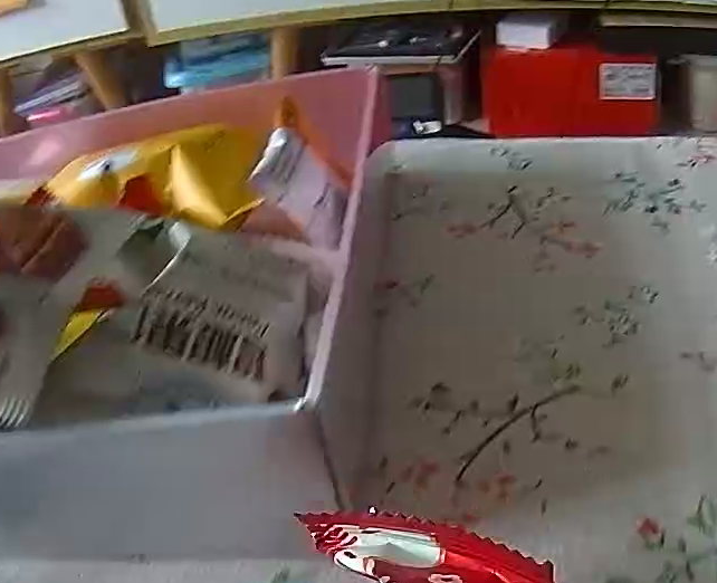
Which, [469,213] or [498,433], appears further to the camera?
[469,213]

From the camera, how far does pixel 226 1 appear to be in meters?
1.030

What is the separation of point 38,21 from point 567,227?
990mm

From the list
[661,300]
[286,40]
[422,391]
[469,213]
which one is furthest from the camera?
[286,40]

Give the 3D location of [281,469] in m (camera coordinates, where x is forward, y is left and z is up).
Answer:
(0.172, 0.016, -0.037)

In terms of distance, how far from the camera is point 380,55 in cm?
105.5

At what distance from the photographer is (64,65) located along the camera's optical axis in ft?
3.922

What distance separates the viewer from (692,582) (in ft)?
0.561

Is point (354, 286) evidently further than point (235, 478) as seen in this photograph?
Yes

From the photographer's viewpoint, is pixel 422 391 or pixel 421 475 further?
pixel 422 391

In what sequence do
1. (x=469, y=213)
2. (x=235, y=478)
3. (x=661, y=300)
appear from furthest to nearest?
(x=469, y=213)
(x=661, y=300)
(x=235, y=478)

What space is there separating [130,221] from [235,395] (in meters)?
0.054

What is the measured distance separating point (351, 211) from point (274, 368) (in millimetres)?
49

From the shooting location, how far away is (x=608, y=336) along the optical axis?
24.6 cm

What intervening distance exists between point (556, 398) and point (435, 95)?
0.722 metres

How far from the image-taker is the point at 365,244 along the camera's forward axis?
24.0 cm

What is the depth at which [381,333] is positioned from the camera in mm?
259

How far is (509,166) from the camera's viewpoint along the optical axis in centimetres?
33.9

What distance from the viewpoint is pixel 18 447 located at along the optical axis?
17.3cm

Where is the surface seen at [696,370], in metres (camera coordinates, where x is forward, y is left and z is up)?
(0.229, -0.099, -0.020)

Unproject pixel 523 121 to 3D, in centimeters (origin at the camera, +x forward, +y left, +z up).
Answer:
(105.9, -21.0, 22.8)

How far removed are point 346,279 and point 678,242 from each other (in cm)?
14.4

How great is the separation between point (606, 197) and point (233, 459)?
0.201 metres
